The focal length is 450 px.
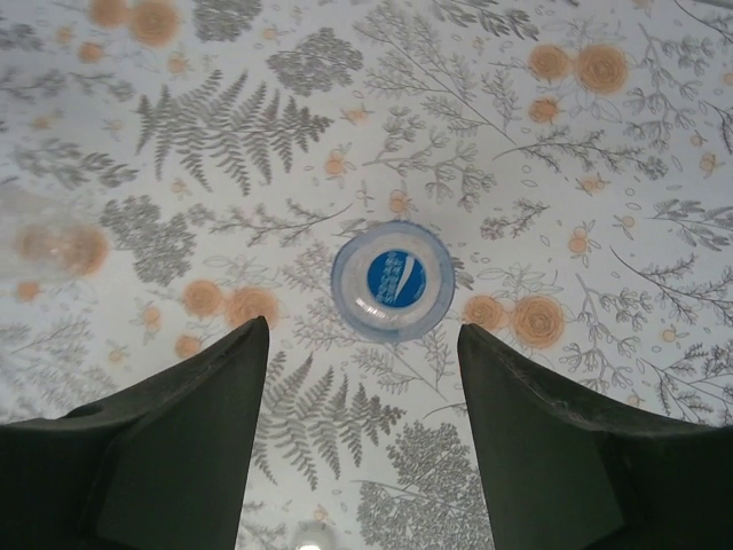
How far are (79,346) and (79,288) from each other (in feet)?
0.15

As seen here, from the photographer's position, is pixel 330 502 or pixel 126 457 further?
pixel 330 502

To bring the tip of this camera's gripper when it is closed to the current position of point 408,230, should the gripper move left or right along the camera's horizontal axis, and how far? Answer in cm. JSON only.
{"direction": "right", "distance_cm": 2.1}

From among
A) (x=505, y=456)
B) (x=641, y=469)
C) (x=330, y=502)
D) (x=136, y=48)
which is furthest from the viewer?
(x=136, y=48)

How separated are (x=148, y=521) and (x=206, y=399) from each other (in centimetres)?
2.5

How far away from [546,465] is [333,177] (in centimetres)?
30.0

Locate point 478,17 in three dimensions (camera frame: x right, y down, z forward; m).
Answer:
(0.087, -0.202, 0.354)

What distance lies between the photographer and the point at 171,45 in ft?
1.19

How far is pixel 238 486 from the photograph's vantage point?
116 millimetres

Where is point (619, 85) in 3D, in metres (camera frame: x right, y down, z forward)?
(0.194, -0.145, 0.345)

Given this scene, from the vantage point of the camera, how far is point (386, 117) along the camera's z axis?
1.155 ft

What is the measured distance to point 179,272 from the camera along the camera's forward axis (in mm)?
351

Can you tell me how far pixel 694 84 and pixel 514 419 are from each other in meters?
0.38

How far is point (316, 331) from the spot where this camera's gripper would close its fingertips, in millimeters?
199

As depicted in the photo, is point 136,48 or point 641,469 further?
point 136,48

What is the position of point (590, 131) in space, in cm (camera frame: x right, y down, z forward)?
(17.1, -10.9, 34.4)

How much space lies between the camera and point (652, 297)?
334 millimetres

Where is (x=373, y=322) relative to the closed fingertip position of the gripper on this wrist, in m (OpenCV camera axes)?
(0.004, 0.005, 0.076)

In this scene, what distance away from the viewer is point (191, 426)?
0.279 feet

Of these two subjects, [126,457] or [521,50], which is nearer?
[126,457]

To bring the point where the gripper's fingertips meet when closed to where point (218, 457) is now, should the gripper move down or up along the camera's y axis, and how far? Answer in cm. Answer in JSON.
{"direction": "down", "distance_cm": 2.2}

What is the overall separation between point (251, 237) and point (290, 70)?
5.41 inches

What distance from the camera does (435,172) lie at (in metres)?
0.35

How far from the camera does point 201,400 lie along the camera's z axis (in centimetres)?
8.9

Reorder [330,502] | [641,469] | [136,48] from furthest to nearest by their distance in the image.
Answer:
[136,48] > [330,502] > [641,469]

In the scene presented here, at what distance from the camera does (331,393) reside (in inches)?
13.38

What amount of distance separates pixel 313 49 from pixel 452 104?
120 mm
